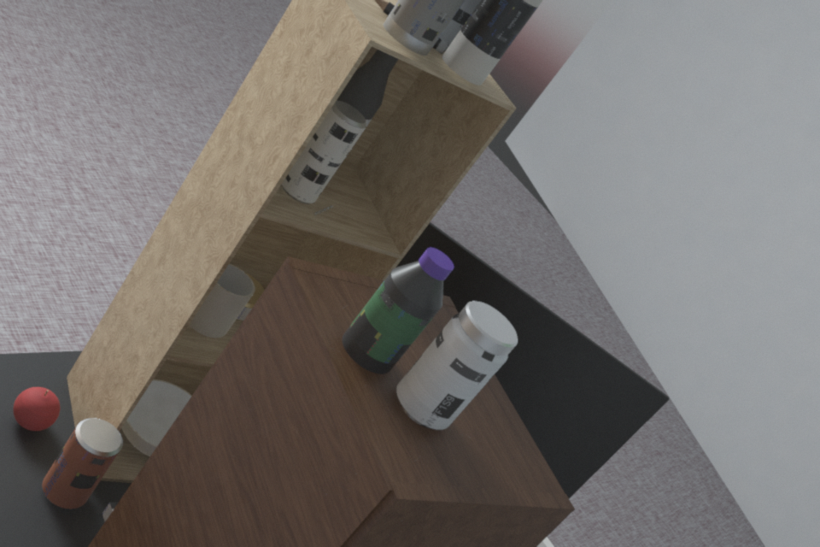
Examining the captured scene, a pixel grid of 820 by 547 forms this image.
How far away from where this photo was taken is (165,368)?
1577 millimetres

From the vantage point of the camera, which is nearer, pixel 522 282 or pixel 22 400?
pixel 22 400

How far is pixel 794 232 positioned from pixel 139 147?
3.19 meters

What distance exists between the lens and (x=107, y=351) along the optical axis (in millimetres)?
1412

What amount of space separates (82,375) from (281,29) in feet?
2.05

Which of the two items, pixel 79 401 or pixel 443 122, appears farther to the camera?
pixel 79 401

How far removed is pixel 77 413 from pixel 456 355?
82.3cm

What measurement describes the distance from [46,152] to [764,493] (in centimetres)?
350.7

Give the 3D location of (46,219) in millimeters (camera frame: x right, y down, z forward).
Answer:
(-1204, -180, 3176)

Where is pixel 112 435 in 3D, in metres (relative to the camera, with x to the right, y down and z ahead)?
(-0.405, 0.220, 1.303)

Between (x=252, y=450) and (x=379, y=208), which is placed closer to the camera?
(x=252, y=450)

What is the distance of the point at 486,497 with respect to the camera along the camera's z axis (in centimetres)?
85.9

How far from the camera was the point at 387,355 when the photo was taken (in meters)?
0.90

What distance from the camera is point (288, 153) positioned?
1.14 metres

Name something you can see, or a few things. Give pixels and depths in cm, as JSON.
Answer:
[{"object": "can", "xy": [325, 153], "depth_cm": 120.6}, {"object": "jar", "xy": [456, 366], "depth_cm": 84.8}]

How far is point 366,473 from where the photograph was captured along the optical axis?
813mm

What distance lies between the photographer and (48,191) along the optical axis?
3299mm

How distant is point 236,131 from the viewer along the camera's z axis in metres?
1.25
